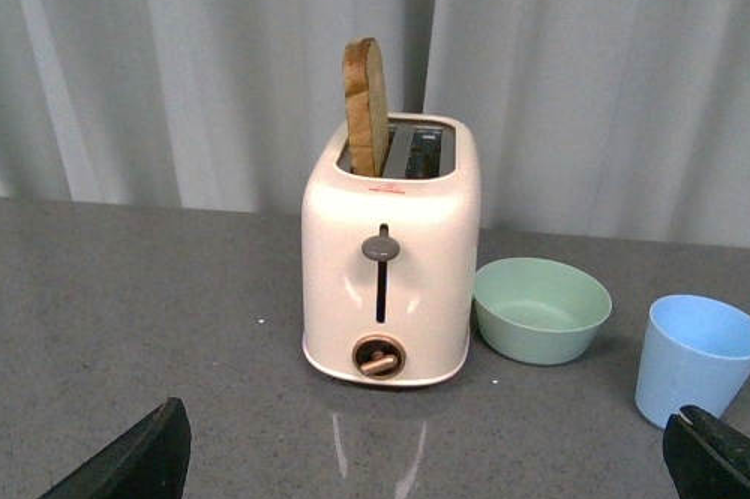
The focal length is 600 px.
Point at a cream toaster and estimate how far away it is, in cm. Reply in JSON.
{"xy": [390, 240], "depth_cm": 37.3}
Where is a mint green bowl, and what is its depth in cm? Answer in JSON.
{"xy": [540, 307], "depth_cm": 57.0}
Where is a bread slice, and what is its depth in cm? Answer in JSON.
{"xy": [366, 110], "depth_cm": 41.3}
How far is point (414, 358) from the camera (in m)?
0.437
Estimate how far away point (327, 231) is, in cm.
38.8
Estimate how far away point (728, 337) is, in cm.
43.9
